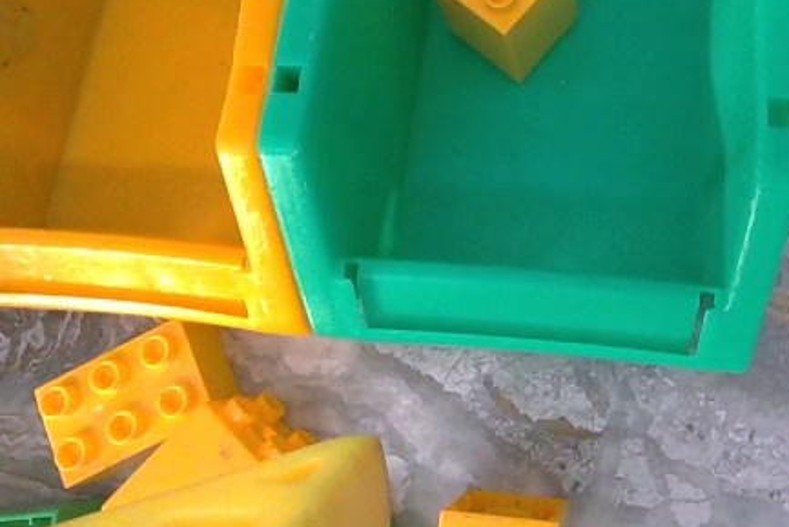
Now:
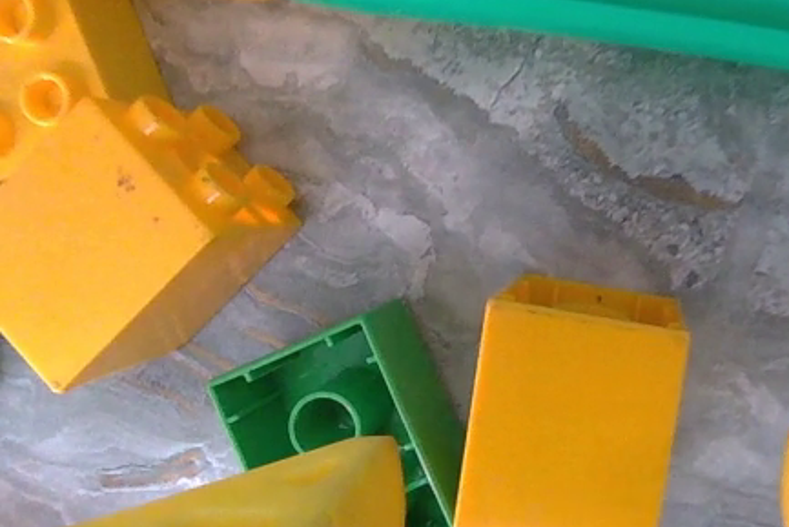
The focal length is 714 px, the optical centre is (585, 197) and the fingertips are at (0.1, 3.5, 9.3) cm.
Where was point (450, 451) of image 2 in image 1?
out of view
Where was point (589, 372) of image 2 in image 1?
out of view
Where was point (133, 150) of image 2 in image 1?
[230, 432]
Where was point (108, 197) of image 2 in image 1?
[214, 463]
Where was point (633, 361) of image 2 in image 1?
out of view
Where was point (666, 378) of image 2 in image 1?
out of view
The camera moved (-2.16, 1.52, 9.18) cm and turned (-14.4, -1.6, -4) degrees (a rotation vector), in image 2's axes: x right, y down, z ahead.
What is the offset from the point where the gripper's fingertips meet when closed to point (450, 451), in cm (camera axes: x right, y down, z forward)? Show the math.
In image 1: out of view, so can't triangulate
Estimated depth ≈ 13.2 cm
Right of the camera = (x − centre x) × depth / focal length = (450 − 585) × 13.2 / 714 = -2.5 cm
Down from the camera = (y − centre y) × depth / focal length = (451 − 197) × 13.2 / 714 = 4.7 cm
From the fingertips = (right, down, depth) − fingertips = (-2.5, 4.7, 13.2) − (0.1, 3.5, 9.3) = (-2.6, 1.2, 3.9) cm
Between the fingers? no
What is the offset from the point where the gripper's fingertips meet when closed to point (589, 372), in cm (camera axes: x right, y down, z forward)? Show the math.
In image 1: out of view, so can't triangulate
Estimated depth ≈ 10.9 cm
Right of the camera = (x − centre x) × depth / focal length = (589 − 585) × 10.9 / 714 = 0.1 cm
Down from the camera = (y − centre y) × depth / focal length = (372 − 197) × 10.9 / 714 = 2.7 cm
From the fingertips = (right, down, depth) − fingertips = (0.1, 2.7, 10.9) − (0.1, 3.5, 9.3) = (0.0, -0.8, 1.6) cm
Between the fingers? no
